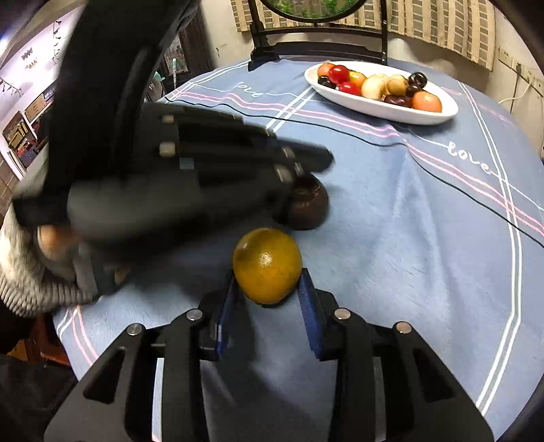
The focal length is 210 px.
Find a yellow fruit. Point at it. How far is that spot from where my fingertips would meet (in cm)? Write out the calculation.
Where the fingertips would meet: at (271, 279), depth ≈ 12.9 cm
Yellow fruit: at (267, 260), depth ≈ 10.5 cm
Ahead = object depth − fingertip depth = 10.5 − 12.9 = -2.4 cm
Right of the fingertips ≈ -0.2 cm
Down from the fingertips ≈ -1.7 cm
Total distance = √(ahead² + right² + down²) = √((-2.4)² + (-0.2)² + (-1.7)²) = 2.9 cm
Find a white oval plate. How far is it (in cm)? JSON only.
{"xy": [363, 105], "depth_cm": 19.9}
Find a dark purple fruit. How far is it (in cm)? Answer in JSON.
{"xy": [323, 80], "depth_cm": 25.5}
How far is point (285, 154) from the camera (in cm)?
10.9
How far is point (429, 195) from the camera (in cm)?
14.2
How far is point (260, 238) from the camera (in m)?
0.113
